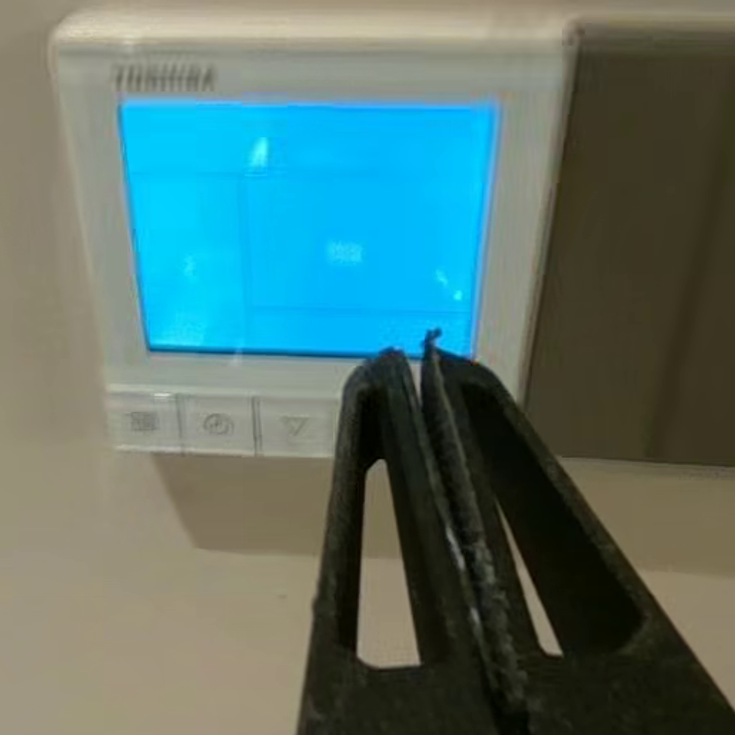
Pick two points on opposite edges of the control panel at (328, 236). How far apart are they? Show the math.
Actual size ≈ 8.1 cm
Edge pixels: (80, 235), (545, 238)
Size in pixels = sqrt((545 - 80)^2 + (238 - 235)^2) = 465 px
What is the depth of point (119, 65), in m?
0.148
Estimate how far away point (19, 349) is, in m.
0.198
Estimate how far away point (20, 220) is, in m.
0.182
